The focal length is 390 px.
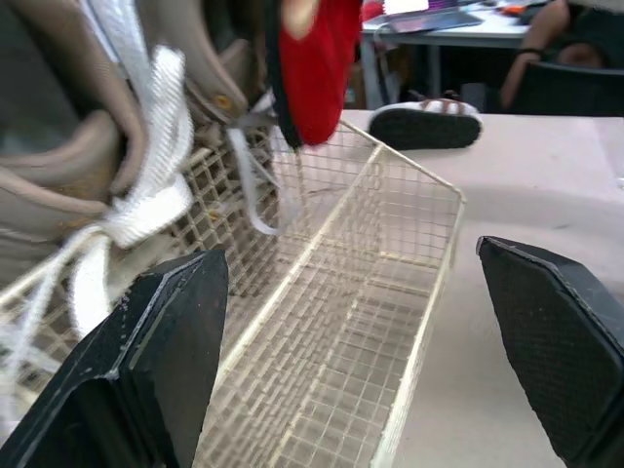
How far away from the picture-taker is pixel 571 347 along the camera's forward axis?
6.4 cm

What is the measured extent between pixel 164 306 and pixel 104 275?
0.093m

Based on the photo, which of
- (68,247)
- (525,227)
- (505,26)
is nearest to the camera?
(68,247)

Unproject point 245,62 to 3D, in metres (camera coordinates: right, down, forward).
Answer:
(-0.041, -0.098, 0.223)

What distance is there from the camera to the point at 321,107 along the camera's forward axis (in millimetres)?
197

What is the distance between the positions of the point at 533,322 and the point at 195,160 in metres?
0.185

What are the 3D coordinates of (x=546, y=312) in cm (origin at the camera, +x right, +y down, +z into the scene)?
(4.3, 1.5, 7.1)

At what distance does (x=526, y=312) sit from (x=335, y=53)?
0.498 feet

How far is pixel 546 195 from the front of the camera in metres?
0.433

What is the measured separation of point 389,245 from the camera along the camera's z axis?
387mm

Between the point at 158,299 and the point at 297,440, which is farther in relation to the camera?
the point at 297,440

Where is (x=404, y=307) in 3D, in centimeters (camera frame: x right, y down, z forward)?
(7.6, 6.6, 32.5)

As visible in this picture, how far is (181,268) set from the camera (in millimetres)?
78

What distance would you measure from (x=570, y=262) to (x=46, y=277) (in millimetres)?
160

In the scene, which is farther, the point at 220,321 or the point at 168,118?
the point at 168,118

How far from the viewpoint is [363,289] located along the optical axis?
0.344 meters

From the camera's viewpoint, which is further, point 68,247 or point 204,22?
point 204,22

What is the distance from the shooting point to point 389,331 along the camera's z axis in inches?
12.07

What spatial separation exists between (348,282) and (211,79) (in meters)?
0.201

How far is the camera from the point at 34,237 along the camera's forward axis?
14.2cm

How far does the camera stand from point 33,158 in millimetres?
137

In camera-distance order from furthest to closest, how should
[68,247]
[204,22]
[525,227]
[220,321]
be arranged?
[525,227] → [204,22] → [68,247] → [220,321]

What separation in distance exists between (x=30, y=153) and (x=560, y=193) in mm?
483
